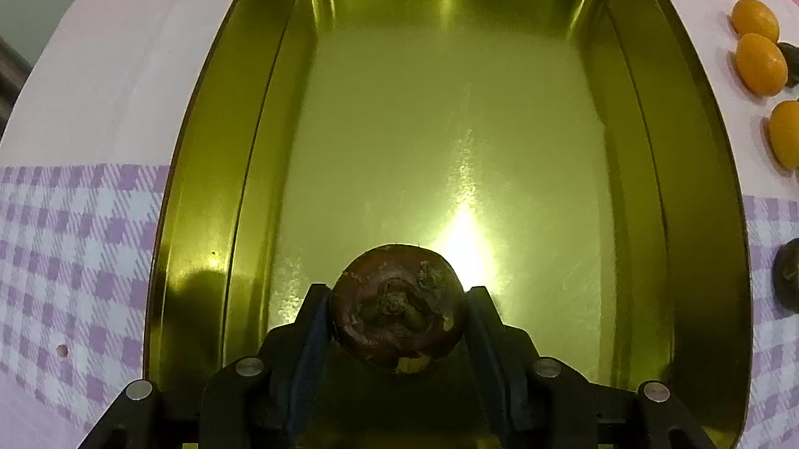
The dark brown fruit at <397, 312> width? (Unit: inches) 1.5 inches
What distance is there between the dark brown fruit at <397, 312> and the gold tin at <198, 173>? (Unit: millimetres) 74 millimetres
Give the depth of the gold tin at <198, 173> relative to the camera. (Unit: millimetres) 108 millimetres
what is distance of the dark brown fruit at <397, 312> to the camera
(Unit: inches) 4.0 inches
